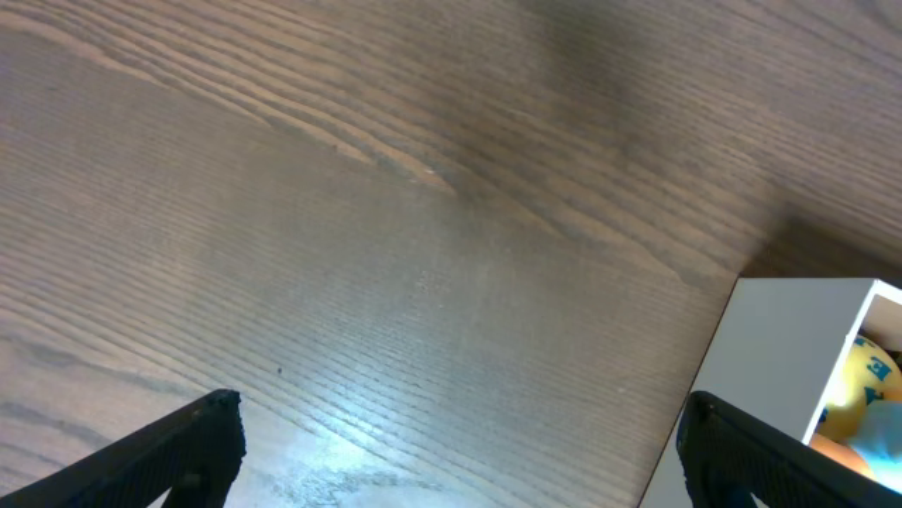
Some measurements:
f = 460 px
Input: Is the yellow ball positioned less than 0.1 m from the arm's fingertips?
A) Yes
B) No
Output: B
